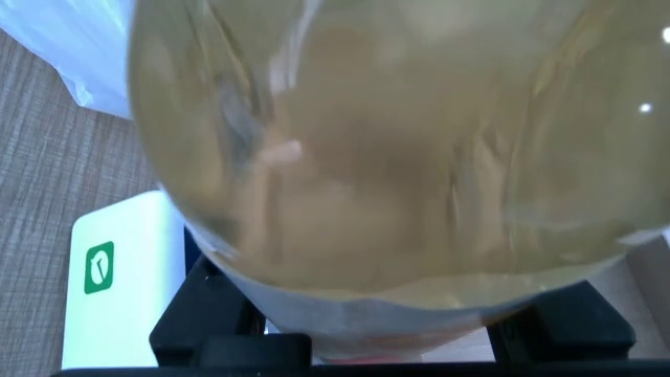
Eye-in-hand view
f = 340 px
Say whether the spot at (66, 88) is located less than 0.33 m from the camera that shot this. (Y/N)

Y

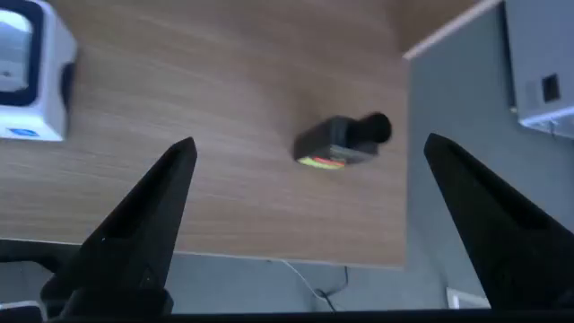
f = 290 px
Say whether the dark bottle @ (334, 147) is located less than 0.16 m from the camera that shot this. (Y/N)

N

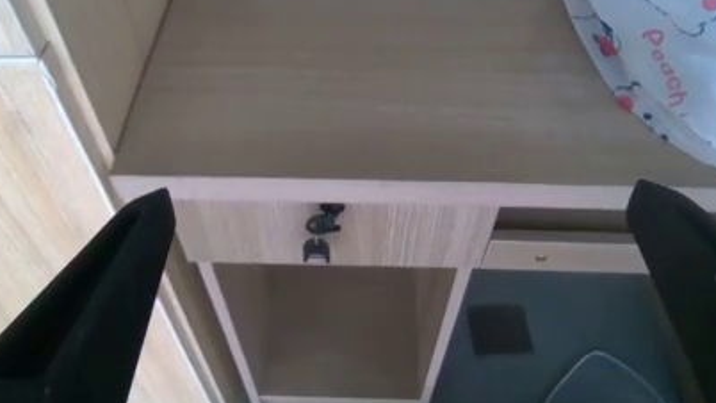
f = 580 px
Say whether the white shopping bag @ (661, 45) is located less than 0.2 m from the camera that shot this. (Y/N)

N

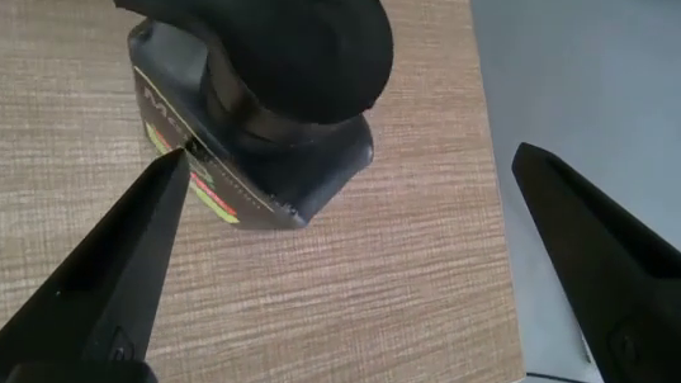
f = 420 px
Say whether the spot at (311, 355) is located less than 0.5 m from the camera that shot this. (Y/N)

Y

